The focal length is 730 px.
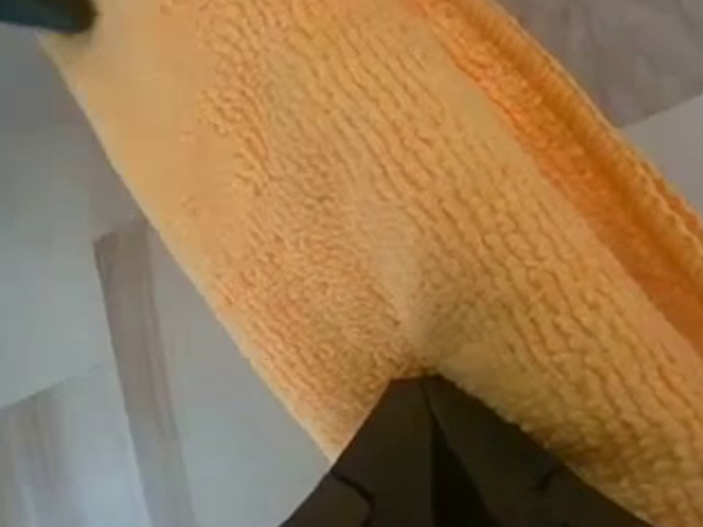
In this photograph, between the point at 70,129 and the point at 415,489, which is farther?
the point at 70,129

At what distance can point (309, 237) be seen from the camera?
0.12m

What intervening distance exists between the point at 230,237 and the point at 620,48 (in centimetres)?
7.2

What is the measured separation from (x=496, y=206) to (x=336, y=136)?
0.03 m

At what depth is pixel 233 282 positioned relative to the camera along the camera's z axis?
130 millimetres

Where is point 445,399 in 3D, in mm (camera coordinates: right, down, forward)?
(12, 18, 96)

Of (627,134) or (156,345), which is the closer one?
(627,134)

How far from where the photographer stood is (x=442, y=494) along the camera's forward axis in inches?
3.24

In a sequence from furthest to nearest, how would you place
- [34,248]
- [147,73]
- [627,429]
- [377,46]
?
[34,248] → [147,73] → [377,46] → [627,429]

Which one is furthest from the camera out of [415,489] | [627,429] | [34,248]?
[34,248]

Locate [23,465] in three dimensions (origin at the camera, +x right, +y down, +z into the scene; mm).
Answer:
(-74, 46, 162)

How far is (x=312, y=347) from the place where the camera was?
4.79 inches

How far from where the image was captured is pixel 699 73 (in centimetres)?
11.1

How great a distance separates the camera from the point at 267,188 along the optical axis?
128 mm

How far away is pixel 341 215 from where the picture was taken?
0.12 meters

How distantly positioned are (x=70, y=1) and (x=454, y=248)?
94 millimetres

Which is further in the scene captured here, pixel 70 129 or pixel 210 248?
pixel 70 129

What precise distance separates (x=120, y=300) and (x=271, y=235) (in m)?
0.05

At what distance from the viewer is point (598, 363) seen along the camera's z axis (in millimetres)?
97

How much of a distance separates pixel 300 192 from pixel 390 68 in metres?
0.03

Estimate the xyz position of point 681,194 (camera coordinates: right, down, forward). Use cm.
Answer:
(4.9, -1.0, 11.0)

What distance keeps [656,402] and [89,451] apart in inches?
4.54

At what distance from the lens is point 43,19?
5.59 inches
